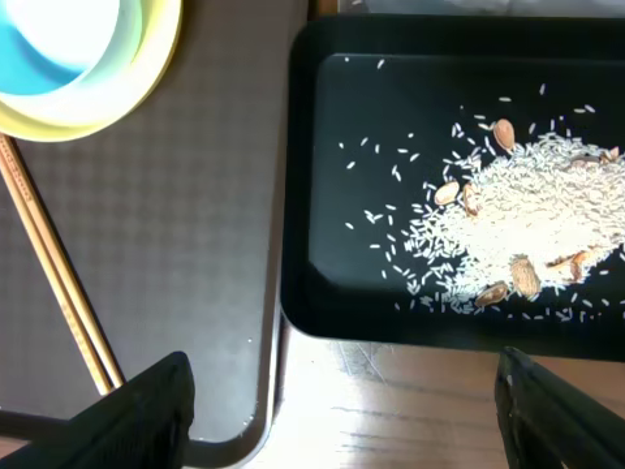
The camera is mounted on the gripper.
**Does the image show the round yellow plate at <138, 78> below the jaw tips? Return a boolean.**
false

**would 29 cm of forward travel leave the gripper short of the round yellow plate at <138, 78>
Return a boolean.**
false

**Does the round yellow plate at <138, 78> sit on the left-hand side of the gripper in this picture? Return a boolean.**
true

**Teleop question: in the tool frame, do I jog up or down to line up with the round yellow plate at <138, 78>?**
up

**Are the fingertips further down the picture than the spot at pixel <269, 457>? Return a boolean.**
false

